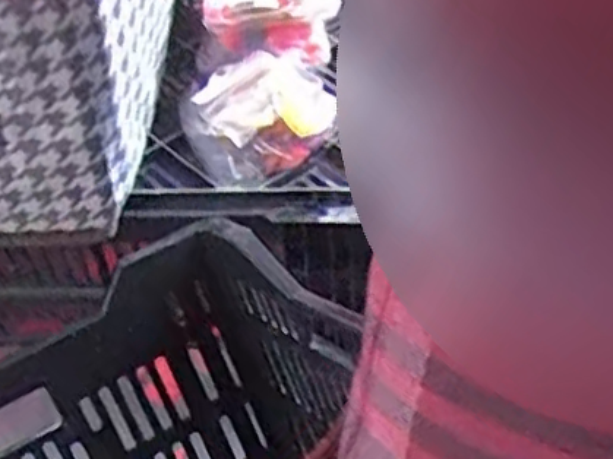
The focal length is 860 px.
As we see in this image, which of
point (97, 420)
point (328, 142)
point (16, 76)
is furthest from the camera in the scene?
point (328, 142)

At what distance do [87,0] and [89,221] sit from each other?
0.517 feet

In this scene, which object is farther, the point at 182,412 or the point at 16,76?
the point at 182,412

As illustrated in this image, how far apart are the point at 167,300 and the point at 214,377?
0.233ft

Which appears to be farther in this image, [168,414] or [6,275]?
[6,275]

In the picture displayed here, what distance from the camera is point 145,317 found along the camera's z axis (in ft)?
1.792

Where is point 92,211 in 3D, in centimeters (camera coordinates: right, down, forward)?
(-14.1, -1.2, 57.1)

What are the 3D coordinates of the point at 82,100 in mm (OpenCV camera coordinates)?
(-132, -77, 511)

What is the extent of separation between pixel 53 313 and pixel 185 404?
192 mm

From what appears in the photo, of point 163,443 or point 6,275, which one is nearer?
point 163,443

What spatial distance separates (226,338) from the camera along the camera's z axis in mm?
578

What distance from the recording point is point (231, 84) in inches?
24.68

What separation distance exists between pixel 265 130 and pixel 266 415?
20.0 cm

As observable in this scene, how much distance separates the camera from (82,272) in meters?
0.658

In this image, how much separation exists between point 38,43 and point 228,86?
0.170m

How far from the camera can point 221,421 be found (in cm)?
59.3

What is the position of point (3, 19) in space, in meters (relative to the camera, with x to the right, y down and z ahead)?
(-0.164, -0.114, 0.469)

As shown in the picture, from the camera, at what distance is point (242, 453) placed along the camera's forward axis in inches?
23.78

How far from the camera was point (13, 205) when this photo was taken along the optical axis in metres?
0.569

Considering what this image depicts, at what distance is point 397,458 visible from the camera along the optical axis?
18.7cm

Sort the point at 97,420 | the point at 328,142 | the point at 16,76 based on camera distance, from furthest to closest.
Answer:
the point at 328,142, the point at 97,420, the point at 16,76

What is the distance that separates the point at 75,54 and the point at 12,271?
0.223 meters

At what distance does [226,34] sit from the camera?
24.94 inches
